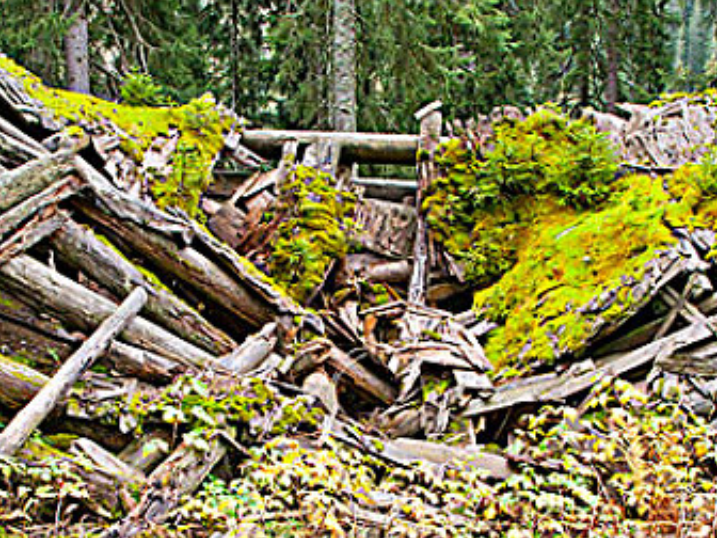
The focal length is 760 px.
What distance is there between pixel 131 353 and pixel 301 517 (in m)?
1.84

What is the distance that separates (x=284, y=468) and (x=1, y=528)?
147 cm

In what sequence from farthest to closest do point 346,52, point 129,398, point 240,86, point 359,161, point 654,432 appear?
point 240,86, point 346,52, point 359,161, point 129,398, point 654,432

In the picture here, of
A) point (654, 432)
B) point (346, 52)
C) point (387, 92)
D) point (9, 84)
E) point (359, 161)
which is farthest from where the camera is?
point (387, 92)

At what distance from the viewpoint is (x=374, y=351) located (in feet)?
20.2

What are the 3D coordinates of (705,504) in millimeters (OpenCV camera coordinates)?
(1559, 1063, 3517)

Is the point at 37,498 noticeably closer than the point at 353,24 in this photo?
Yes

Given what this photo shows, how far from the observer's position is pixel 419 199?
24.8ft

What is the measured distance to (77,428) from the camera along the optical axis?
15.1 ft

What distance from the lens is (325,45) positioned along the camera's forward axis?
14033mm

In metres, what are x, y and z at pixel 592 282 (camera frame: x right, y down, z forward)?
(1.83, 0.11, 6.11)

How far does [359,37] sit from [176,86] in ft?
11.6

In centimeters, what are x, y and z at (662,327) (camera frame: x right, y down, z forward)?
(229, 44, 589)

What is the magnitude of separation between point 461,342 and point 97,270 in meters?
2.90

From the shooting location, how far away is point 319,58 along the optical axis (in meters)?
14.7

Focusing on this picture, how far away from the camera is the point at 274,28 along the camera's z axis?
550 inches

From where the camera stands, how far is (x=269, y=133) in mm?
7913

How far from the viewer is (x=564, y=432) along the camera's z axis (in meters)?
4.72

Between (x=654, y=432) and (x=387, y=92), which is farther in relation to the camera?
(x=387, y=92)

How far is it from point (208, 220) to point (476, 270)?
2499mm

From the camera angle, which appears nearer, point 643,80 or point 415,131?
point 415,131

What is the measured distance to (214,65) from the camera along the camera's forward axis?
712 inches

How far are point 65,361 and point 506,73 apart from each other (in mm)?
13450
